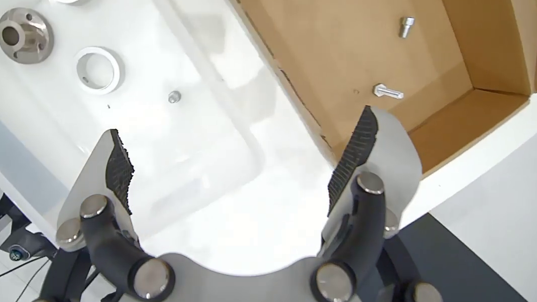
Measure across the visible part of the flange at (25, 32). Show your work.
Real span ≈ 5.5 cm
Opposite edges: (25, 8), (25, 64)
Apparent span = 64 − 8 = 56 px
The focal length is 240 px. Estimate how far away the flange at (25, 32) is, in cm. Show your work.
Distance from the camera = focal length × real span ÷ apparent span = 240 × 5.5 ÷ 56 = 23.6 cm
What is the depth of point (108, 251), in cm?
6.6
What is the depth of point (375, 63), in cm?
27.0
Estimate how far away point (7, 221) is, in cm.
39.7
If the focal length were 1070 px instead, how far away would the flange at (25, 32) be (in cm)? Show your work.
Distance from the camera = focal length × real span ÷ apparent span = 1070 × 5.5 ÷ 56 = 105.1 cm
